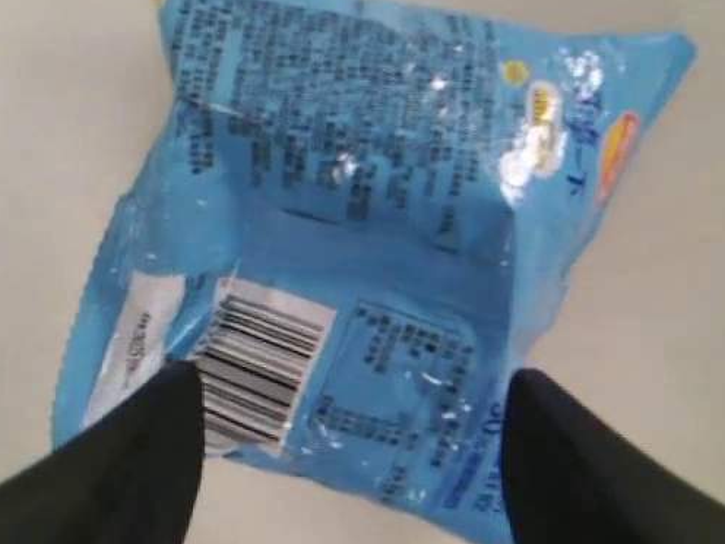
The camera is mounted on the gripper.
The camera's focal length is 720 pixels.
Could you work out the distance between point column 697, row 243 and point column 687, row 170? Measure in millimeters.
19 millimeters
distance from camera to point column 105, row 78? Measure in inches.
6.7 inches
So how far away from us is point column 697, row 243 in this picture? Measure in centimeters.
18.5 centimeters
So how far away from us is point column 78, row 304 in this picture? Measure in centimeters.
18.1 centimeters
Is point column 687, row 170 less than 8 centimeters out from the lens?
no
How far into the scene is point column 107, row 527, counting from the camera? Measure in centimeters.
7.6 centimeters
